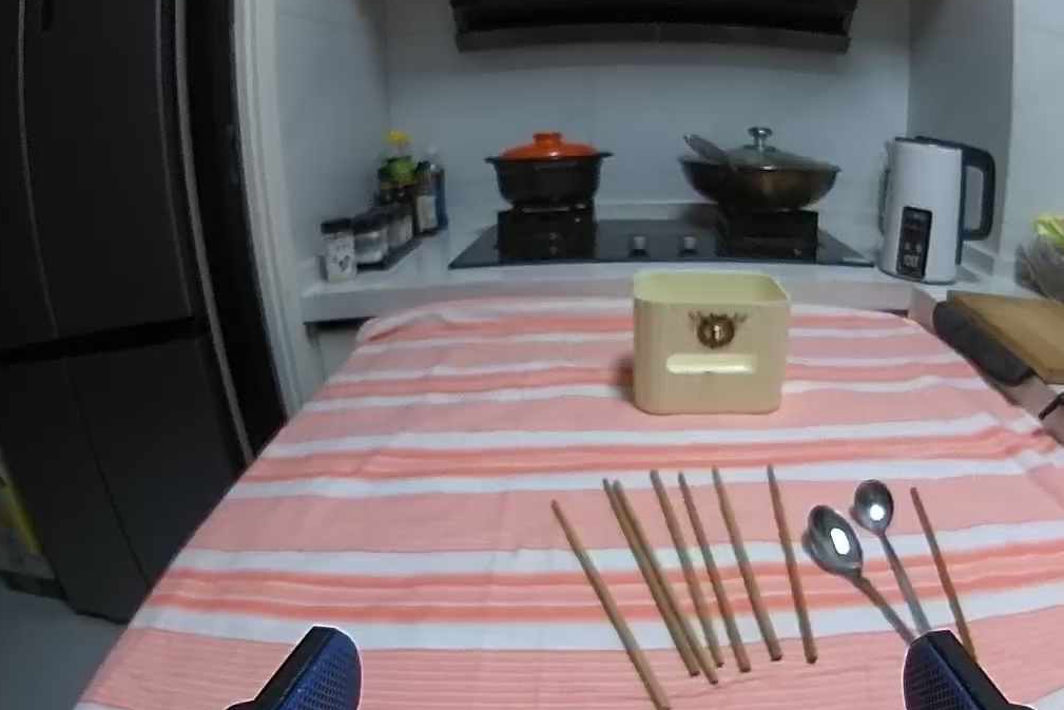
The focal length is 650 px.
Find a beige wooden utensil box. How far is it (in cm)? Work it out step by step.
Pixel: (707, 329)
Opposite edges: (635, 341), (786, 343)
Span in pixels = √((786 − 635)² + (343 − 341)²) = 151 px
Physical span ≈ 15.6 cm
Depth = focal length × physical span / span in pixels = 650 × 15.6 / 151 = 67.2 cm
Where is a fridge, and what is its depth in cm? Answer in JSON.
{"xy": [85, 238], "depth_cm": 84.9}
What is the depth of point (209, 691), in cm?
34.2
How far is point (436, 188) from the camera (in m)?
1.365
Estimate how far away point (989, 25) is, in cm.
90.5
